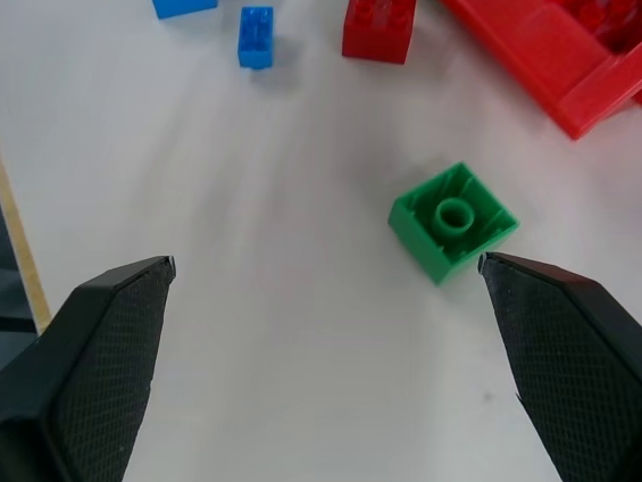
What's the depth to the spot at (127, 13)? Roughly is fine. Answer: ~24 cm.
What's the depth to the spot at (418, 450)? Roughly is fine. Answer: ~16 cm.
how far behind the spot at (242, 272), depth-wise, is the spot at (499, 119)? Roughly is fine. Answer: ~3 cm.
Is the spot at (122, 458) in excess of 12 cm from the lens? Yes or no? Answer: No.
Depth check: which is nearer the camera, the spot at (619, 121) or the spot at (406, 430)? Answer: The spot at (406, 430).
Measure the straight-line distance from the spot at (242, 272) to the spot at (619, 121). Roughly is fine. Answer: ~19 cm.
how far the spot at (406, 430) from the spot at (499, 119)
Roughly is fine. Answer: ~15 cm.
